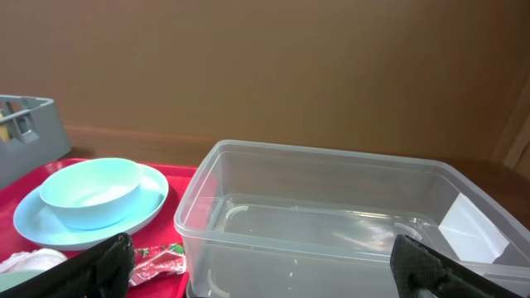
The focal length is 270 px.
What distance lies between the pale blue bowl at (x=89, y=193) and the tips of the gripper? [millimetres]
401 millimeters
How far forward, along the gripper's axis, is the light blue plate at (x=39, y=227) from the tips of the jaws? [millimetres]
183 millimeters
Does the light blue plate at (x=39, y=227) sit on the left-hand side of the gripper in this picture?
yes
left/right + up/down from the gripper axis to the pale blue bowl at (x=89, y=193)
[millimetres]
left by 262 millimeters / down by 156 millimeters
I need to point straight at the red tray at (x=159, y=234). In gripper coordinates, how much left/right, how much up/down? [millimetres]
left by 131 millimeters / down by 168 millimeters
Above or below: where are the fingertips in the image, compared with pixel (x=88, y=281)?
above
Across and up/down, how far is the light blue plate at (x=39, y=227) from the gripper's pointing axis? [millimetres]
left by 275 millimeters / down by 153 millimeters
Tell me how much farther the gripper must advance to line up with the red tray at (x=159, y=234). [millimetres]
188 millimeters
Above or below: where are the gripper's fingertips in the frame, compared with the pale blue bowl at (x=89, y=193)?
below
